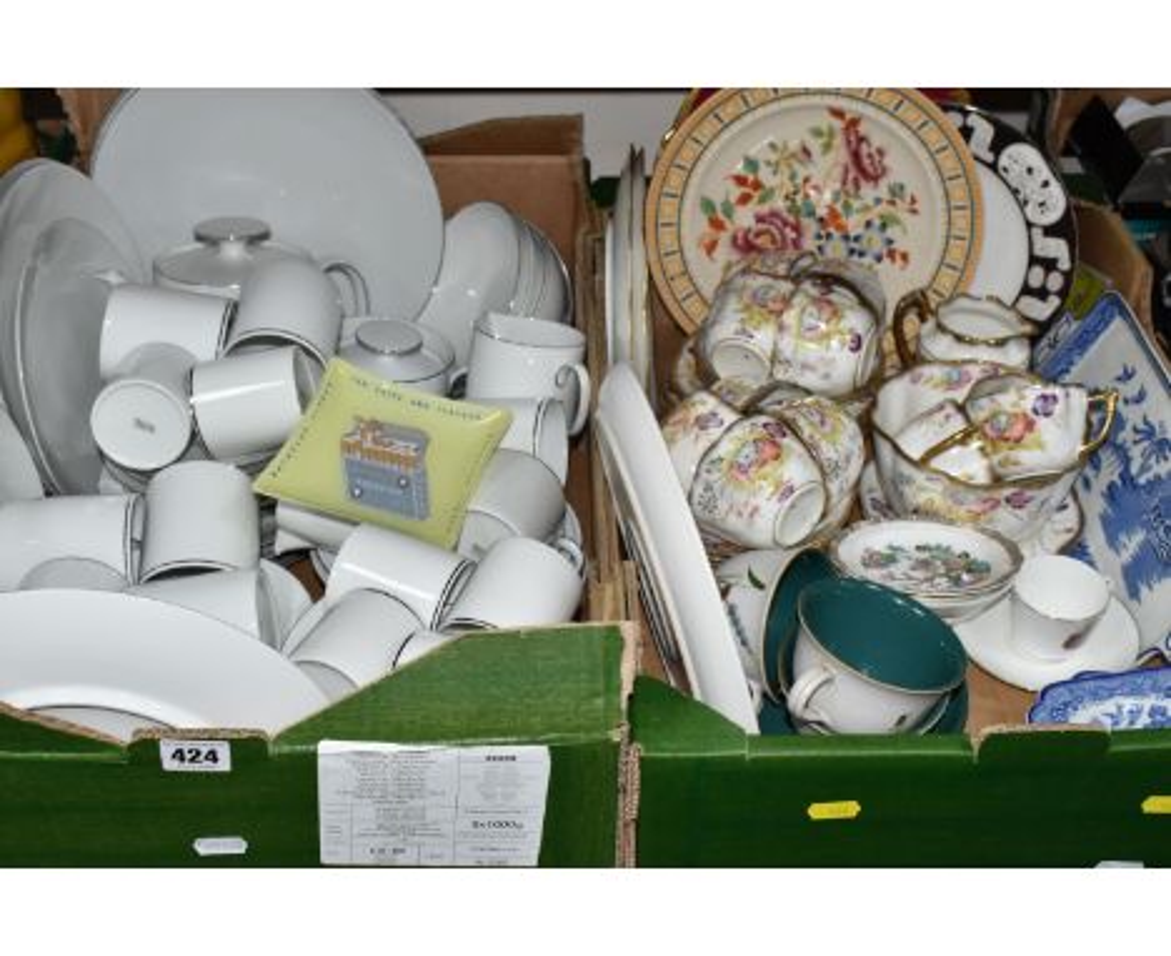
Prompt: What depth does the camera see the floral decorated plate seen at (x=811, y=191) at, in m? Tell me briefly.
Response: 1.73 meters from the camera.

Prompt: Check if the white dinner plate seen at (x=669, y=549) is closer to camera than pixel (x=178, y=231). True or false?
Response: True.

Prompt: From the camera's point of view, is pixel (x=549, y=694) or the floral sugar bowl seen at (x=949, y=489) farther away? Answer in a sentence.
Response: That would be the floral sugar bowl seen at (x=949, y=489).

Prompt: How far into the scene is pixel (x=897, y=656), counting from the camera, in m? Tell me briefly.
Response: About 1.45 meters from the camera.

